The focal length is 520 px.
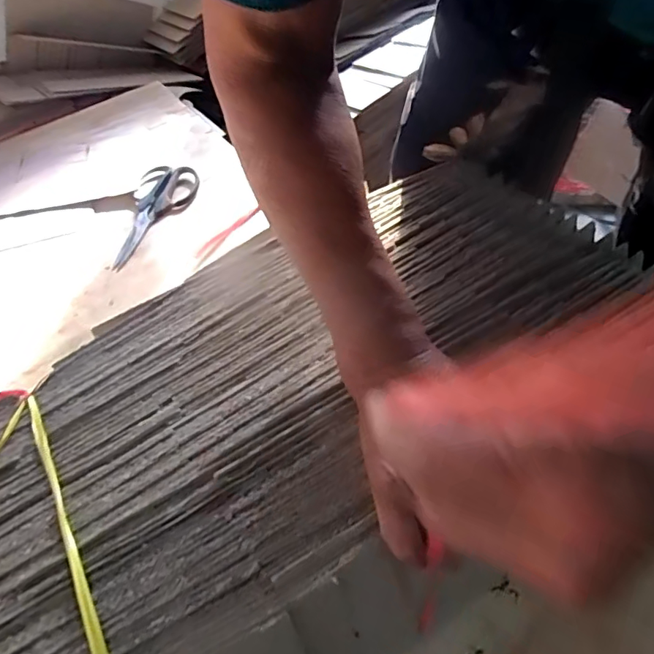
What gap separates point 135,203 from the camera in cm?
67.0

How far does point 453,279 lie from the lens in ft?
1.343

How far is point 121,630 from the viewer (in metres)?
0.277

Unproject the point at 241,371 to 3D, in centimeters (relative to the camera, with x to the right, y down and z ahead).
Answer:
(-6.1, 2.9, 36.7)

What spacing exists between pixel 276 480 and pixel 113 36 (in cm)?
99.6

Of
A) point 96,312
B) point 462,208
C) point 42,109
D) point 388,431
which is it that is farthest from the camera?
point 42,109

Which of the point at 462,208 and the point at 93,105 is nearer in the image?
the point at 462,208

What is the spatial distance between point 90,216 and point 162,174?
114mm

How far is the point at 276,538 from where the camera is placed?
30.0cm

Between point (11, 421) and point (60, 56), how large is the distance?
84.8cm

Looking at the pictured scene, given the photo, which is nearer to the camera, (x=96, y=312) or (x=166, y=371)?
(x=166, y=371)

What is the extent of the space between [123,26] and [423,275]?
0.919m

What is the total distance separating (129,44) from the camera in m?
0.965

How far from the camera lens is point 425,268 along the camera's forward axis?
0.417 meters

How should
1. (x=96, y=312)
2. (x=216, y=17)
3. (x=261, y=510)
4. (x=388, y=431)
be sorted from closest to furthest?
(x=388, y=431), (x=216, y=17), (x=261, y=510), (x=96, y=312)

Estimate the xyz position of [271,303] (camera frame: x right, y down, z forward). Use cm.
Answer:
(-4.4, -2.1, 40.0)

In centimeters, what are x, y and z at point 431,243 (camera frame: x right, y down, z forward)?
(8.7, -7.2, 43.3)

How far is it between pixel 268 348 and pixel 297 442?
0.076 m

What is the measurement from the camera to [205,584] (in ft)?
0.944

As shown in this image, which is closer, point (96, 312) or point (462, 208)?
point (462, 208)

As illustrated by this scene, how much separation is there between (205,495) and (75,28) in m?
0.973

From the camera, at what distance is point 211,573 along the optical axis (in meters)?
0.291

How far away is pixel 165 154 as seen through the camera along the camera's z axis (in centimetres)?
73.8
